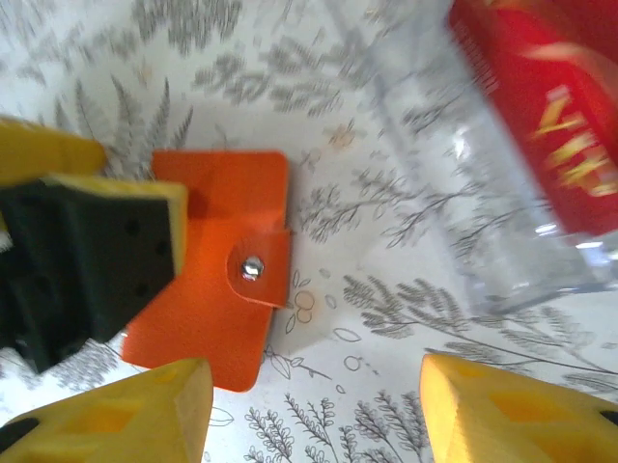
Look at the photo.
Out of the credit cards at pixel (217, 318) and point (506, 70), which one is the farther away?
The credit cards at pixel (217, 318).
Depth of point (318, 184) from the viewer, in centimeters?
16.8 centimetres.
Say how far point (50, 77) is from the credit cards at pixel (217, 318). [centimeters]
21.1 centimetres.
Point (50, 77) is how far from the camera, in centimeters?
24.8 centimetres.
Is the camera more than 8.2 centimetres away from point (45, 265)? Yes or no?
Yes.
quick q: point (25, 407) farther from cam than point (232, 324)? Yes or no?
Yes.
In this picture, how far from the camera is point (45, 341), in centimeters?
12.1 centimetres.
Point (45, 341) from point (45, 265), distance, in centimeters?
2.8 centimetres.
